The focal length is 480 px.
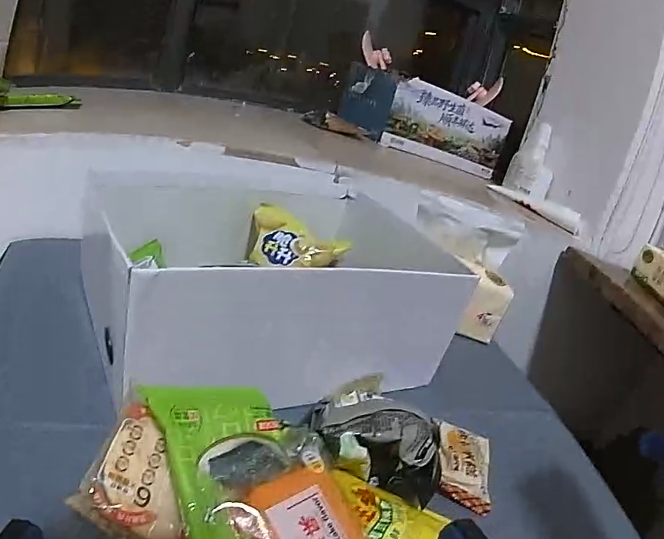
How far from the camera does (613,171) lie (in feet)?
2.553

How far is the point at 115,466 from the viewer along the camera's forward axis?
7.39 inches

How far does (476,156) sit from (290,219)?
0.677m

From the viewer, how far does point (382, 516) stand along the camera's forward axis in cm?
24.9

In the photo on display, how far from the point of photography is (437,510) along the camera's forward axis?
0.962 feet

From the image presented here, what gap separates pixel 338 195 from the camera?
0.524m

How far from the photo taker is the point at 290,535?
19.0 centimetres

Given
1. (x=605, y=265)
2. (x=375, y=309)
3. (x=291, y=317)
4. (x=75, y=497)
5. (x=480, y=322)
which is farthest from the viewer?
(x=605, y=265)

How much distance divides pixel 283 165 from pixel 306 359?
0.302 meters

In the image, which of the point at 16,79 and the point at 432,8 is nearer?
the point at 16,79

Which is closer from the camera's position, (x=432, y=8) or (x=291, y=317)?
(x=291, y=317)

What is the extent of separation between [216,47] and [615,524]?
3.521 feet

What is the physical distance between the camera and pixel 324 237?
1.749ft

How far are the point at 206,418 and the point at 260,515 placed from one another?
0.186ft

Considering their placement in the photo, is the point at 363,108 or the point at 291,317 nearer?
the point at 291,317

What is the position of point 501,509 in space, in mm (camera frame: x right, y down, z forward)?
(138, 172, 314)

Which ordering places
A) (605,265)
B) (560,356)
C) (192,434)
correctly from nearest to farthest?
(192,434)
(605,265)
(560,356)

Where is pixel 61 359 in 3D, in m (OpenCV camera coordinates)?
(-0.203, 0.061, 0.312)

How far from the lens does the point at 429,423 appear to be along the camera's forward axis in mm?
298

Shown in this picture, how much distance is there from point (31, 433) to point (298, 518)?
7.15 inches

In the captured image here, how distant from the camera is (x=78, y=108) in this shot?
599mm

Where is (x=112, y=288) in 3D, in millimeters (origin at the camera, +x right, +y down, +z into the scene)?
(-132, 8, 267)

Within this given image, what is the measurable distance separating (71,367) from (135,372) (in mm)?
94
